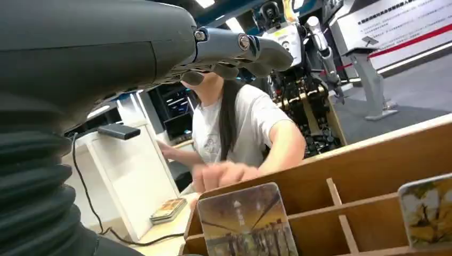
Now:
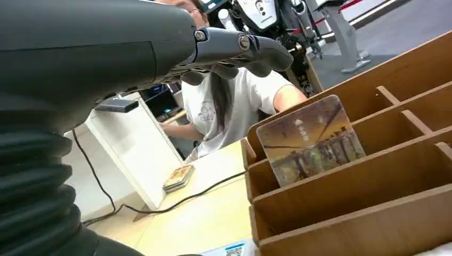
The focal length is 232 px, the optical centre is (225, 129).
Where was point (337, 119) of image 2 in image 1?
[274, 210]
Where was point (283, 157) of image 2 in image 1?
[218, 236]
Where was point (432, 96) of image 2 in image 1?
[373, 206]
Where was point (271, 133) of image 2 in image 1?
[210, 209]
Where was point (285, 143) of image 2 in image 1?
[222, 222]
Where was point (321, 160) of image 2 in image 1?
[253, 250]
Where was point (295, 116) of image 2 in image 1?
[235, 197]
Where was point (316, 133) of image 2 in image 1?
[252, 219]
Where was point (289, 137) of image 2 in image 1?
[226, 217]
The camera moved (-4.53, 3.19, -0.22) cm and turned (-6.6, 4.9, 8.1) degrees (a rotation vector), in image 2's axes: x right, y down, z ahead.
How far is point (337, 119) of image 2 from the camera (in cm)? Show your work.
In image 1: (274, 210)
Lens distortion: small
Corrected for the turn = (274, 210) rotated by (6.6, -4.9, -8.1) degrees = (261, 174)
Disparity in x = 261 - 337 = -76 px
Pixels from centre = 261 - 225 = 36 px
Depth = (focal length * move right - pixels from centre * move ahead) / disparity = (232 * (-4.53) - 36 * (-0.22)) / (-76) = (-1050.96 - (-7.92)) / (-76) = -1043.04 / (-76) = 13.7 cm
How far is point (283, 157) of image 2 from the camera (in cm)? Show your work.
In image 1: (218, 236)
Lens distortion: small
Corrected for the turn = (218, 236) rotated by (6.6, -4.9, -8.1) degrees = (212, 207)
Disparity in x = 212 - 283 = -71 px
Pixels from centre = 212 - 225 = -13 px
Depth = (focal length * move right - pixels from centre * move ahead) / disparity = (232 * (-4.53) - (-13) * (-0.22)) / (-71) = (-1050.96 - 2.86) / (-71) = -1053.82 / (-71) = 14.8 cm
